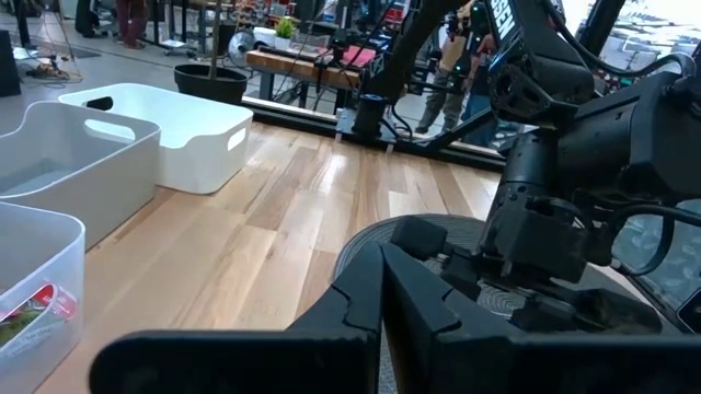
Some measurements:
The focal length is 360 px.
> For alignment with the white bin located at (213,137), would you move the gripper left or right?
Left
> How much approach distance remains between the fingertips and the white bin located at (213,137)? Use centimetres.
30.3 centimetres
